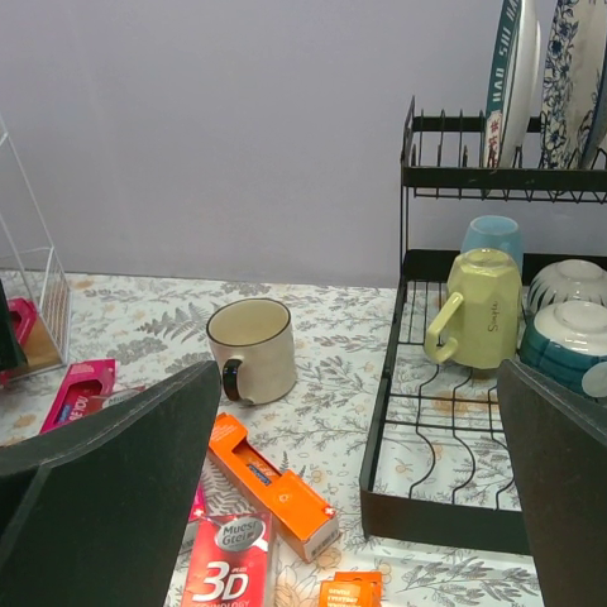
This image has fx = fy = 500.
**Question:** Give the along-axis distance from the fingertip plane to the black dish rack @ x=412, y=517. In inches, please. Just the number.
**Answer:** 1.4

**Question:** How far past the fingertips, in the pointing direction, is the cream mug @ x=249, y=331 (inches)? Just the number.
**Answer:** 10.0

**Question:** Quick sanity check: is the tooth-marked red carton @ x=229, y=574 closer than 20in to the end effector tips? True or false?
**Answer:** true

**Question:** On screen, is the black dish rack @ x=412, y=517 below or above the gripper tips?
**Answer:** below

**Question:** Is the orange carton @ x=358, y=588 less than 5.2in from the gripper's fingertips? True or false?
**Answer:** false

